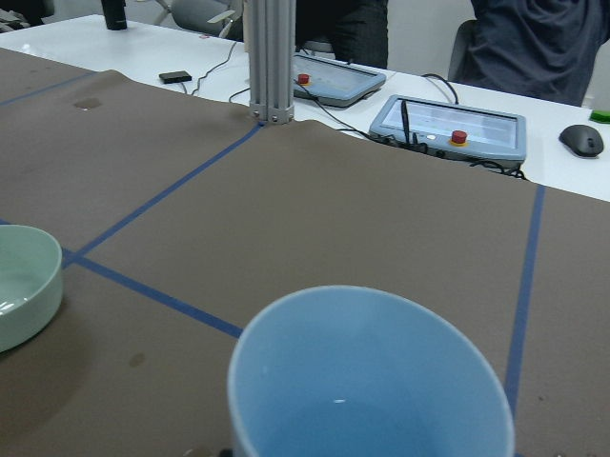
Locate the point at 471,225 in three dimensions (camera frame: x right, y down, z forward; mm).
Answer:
(187, -2, 496)

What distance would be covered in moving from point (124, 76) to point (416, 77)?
2.471 feet

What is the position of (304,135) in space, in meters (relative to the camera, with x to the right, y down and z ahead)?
(-0.001, -0.137, 0.661)

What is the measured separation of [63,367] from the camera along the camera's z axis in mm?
324

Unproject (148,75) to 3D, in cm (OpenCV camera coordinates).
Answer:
(-39.4, -38.0, 110.2)

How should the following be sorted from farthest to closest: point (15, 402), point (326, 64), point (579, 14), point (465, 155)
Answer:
1. point (579, 14)
2. point (326, 64)
3. point (465, 155)
4. point (15, 402)

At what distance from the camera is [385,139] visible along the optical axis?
85.9 cm

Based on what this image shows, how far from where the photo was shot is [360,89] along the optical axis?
1.035 meters

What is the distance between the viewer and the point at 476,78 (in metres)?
1.401

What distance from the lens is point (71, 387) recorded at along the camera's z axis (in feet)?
1.021

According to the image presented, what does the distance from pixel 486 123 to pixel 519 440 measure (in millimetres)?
749

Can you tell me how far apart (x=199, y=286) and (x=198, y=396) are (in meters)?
0.112

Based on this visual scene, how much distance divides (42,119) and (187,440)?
584mm

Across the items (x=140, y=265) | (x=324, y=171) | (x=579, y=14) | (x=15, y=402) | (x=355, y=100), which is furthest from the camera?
(x=579, y=14)

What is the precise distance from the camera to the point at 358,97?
40.67 inches

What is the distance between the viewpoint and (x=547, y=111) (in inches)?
41.62

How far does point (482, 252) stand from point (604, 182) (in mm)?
505

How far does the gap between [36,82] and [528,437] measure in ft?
2.966

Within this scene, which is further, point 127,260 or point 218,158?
point 218,158

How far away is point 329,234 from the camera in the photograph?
1.540ft

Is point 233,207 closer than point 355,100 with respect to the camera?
Yes

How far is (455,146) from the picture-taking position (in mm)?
815

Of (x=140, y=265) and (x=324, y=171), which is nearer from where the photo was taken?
(x=140, y=265)
